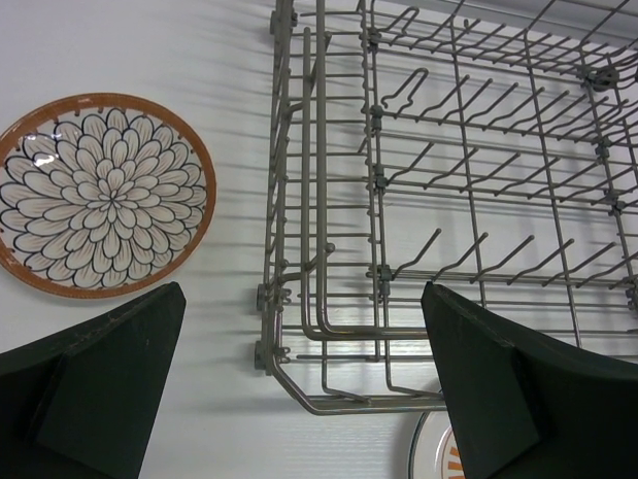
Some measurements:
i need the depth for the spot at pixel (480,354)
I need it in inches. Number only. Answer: 3.8
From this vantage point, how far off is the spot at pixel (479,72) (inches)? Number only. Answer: 20.8
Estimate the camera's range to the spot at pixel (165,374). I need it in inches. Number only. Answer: 5.1
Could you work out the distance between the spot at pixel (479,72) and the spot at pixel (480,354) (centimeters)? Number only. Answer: 52.8
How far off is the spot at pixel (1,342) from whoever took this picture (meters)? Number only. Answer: 0.345
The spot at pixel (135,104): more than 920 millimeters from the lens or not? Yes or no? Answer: No.
